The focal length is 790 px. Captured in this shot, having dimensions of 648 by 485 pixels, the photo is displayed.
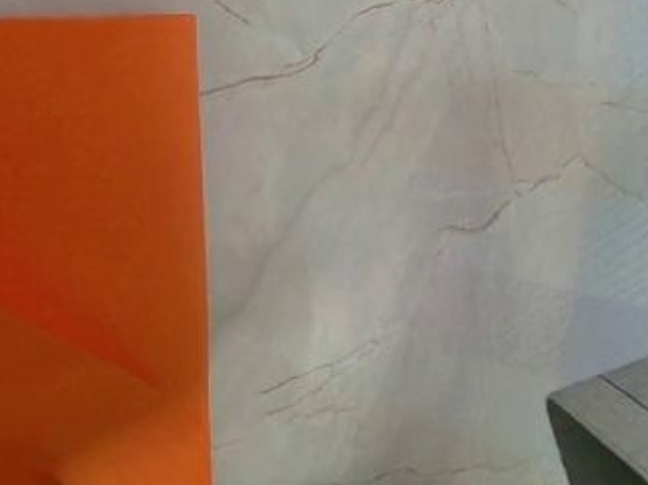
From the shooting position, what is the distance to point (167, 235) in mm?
99

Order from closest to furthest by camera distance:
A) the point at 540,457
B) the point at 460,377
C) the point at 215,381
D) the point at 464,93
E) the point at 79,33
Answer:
the point at 79,33
the point at 215,381
the point at 464,93
the point at 460,377
the point at 540,457

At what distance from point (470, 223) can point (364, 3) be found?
0.196 feet

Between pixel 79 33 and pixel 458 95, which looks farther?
pixel 458 95

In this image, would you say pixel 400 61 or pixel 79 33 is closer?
pixel 79 33

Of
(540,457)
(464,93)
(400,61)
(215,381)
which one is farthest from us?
(540,457)

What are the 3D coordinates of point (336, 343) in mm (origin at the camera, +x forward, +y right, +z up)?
(136, 2, -17)

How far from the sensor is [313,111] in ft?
0.39

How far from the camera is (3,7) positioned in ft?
0.25

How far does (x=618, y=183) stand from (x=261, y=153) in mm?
157

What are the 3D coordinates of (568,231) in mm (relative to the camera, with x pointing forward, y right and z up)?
(212, 63, 3)

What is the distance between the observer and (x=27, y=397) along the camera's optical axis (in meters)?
0.09

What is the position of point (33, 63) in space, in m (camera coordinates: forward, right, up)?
(0.079, -0.030, 0.019)

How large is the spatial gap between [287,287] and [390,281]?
0.096 ft

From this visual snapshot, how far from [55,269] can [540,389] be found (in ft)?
0.54

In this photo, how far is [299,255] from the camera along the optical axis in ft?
0.40

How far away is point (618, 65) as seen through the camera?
0.22 m

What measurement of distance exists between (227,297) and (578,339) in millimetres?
154

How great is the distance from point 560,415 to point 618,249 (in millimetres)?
125

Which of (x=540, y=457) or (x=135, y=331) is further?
(x=540, y=457)

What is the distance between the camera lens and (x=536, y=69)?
0.18 m

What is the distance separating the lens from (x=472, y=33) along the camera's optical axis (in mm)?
151

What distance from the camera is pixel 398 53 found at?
0.13 m
